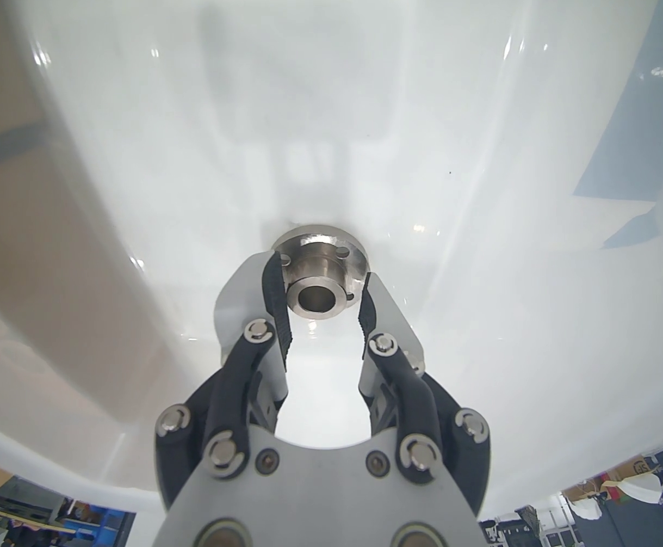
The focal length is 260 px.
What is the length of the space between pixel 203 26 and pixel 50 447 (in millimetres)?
170

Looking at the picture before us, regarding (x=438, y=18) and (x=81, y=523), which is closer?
(x=438, y=18)

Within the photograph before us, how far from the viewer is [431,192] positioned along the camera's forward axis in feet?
0.389

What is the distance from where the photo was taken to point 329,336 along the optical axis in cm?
17.9

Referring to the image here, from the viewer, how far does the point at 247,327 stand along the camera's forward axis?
8.6cm

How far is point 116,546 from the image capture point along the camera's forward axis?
3.272 metres

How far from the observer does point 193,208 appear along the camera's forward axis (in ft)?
0.392

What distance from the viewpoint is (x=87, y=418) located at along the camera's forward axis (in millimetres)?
108

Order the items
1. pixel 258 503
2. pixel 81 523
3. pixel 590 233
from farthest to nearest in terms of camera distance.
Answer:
pixel 81 523, pixel 590 233, pixel 258 503

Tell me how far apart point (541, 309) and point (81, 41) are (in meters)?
0.266

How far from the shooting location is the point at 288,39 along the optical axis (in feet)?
0.278

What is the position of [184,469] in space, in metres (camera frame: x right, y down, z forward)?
(-0.036, 0.048, 0.058)

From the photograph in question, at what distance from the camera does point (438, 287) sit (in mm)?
153

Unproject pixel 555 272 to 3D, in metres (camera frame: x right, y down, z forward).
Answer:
(0.131, 0.000, 0.151)

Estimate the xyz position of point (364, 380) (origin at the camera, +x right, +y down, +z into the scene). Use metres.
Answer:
(0.011, 0.038, 0.090)

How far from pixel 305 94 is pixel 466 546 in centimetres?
13.3

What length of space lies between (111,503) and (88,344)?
0.083m

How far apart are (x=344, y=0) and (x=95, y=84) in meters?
0.093

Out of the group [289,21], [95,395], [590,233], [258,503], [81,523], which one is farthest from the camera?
[81,523]

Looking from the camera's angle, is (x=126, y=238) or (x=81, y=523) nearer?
(x=126, y=238)

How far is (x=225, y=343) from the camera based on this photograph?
0.088 meters

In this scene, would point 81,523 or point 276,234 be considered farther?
point 81,523

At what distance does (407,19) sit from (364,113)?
0.100 ft
